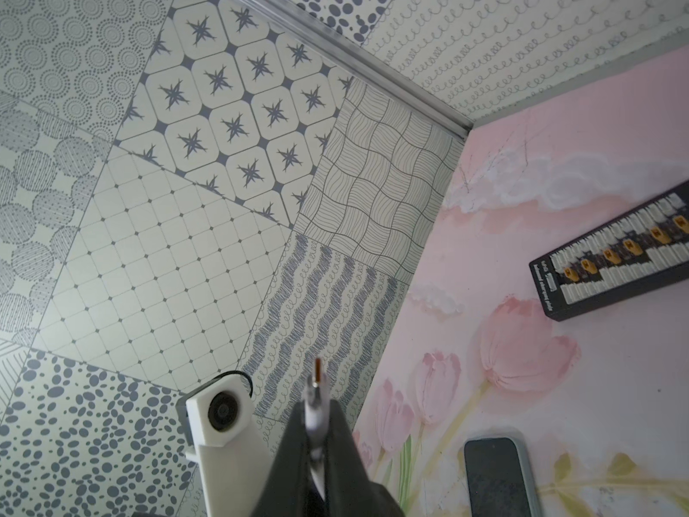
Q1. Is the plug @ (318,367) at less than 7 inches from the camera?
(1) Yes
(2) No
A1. 1

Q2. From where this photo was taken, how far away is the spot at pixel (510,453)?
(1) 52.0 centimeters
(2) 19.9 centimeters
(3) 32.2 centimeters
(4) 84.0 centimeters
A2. 3

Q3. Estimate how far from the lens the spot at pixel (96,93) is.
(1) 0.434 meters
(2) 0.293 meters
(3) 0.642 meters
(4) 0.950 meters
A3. 1

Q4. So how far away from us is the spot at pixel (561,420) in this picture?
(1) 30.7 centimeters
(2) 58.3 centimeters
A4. 1

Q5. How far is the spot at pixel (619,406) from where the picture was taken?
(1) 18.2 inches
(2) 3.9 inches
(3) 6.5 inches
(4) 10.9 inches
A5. 4

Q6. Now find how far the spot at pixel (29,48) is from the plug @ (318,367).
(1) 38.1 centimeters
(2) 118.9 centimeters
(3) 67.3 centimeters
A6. 3

